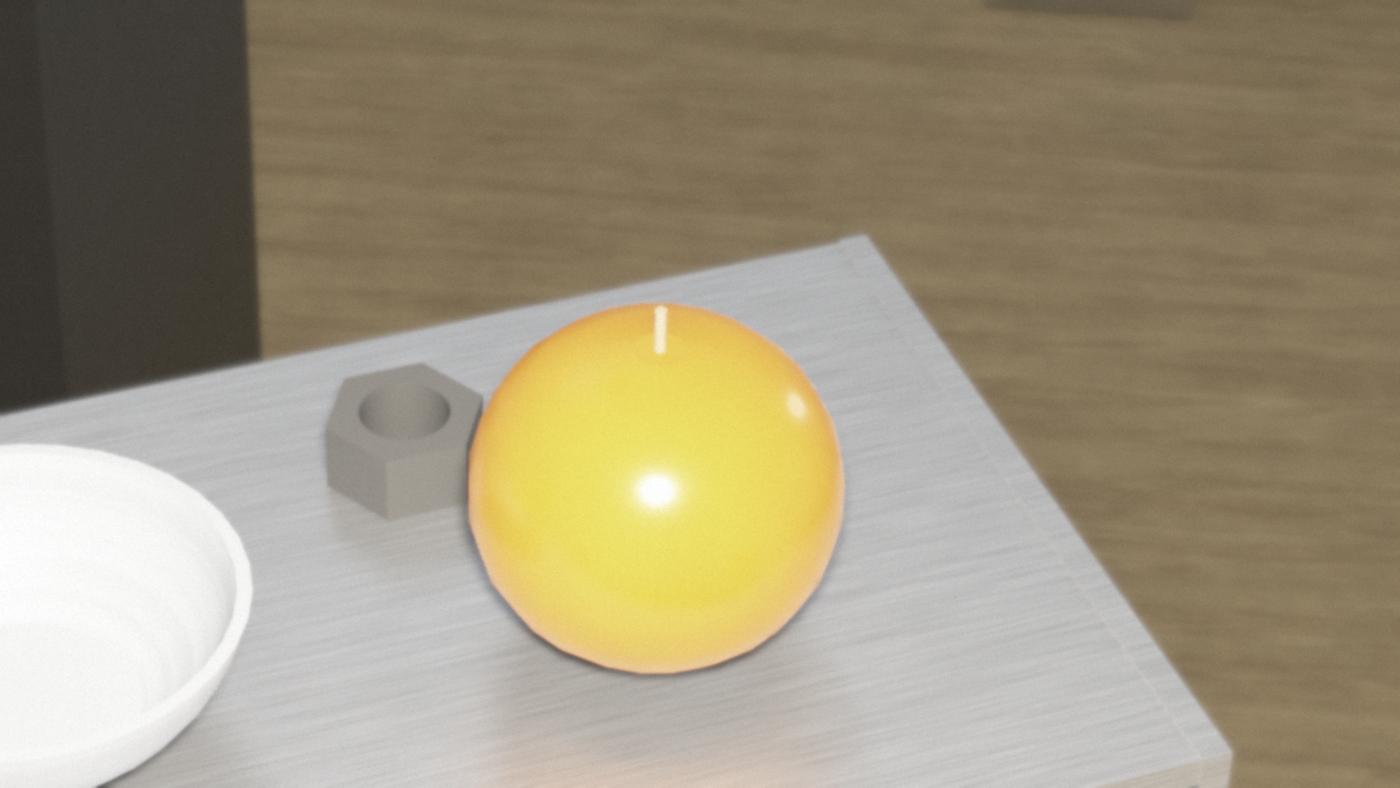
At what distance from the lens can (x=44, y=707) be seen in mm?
873

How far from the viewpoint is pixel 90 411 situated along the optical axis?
3.145 ft

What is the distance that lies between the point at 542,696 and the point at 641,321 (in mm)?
84

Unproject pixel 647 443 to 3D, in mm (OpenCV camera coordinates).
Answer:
(-11, 10, 847)

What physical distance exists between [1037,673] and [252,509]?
0.180 metres

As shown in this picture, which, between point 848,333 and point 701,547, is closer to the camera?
point 701,547

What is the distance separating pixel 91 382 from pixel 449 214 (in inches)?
51.41

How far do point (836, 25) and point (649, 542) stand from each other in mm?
2828

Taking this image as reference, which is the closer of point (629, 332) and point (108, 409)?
point (629, 332)

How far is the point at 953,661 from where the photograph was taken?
89.9 cm

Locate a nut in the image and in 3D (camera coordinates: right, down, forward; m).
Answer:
[402, 440], at (-0.066, 0.010, 0.926)

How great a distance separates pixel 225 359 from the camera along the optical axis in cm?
257.1

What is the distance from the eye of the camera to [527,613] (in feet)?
2.856

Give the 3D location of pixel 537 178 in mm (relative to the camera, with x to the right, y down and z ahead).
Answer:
(-135, -179, 3451)

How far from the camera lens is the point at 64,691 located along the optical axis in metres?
0.877

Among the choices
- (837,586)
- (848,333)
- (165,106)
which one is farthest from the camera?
(165,106)

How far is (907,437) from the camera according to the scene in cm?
96.0

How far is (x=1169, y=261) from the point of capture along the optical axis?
133.23 inches
